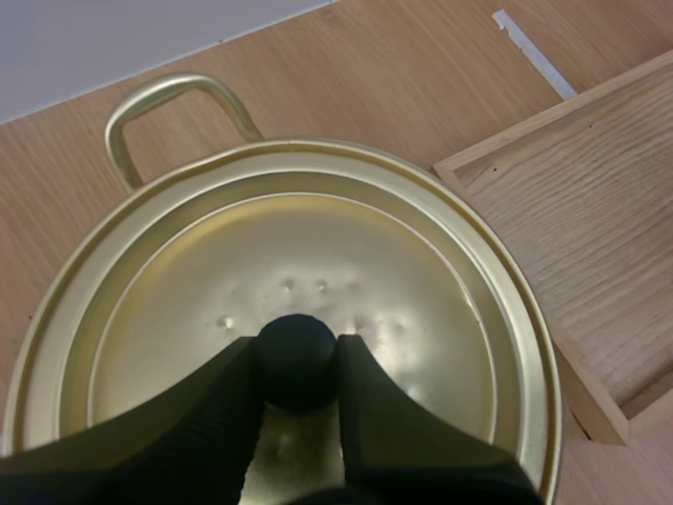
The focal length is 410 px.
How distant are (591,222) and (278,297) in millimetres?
193

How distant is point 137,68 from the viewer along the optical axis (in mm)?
246

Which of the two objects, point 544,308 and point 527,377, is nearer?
point 527,377

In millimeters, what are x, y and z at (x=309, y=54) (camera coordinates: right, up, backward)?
(-22, 128, -264)

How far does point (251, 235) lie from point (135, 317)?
0.048m

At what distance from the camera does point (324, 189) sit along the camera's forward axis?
153mm

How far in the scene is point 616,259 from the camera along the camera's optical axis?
0.749 feet

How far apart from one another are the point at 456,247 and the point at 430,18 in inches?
8.17

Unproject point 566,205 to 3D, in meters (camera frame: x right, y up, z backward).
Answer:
(0.129, 0.027, -0.236)

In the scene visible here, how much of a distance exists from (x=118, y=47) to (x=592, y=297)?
307mm

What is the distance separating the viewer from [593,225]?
234 mm

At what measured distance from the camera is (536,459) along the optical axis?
0.130 metres

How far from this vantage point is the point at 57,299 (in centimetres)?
13.1

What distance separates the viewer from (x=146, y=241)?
0.142m

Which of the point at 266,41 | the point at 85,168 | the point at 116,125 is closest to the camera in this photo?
the point at 116,125

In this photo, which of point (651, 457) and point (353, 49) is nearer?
point (651, 457)

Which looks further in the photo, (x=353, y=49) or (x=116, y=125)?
(x=353, y=49)

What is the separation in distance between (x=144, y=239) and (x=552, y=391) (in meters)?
0.149

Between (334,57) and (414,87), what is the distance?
0.056m

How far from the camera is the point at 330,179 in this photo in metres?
0.152

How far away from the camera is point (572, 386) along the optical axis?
19.7cm

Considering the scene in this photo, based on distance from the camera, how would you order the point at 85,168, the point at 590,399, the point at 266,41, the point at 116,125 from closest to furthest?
1. the point at 116,125
2. the point at 590,399
3. the point at 85,168
4. the point at 266,41

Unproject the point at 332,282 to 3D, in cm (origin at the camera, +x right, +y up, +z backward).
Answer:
(-0.4, -1.1, -14.1)
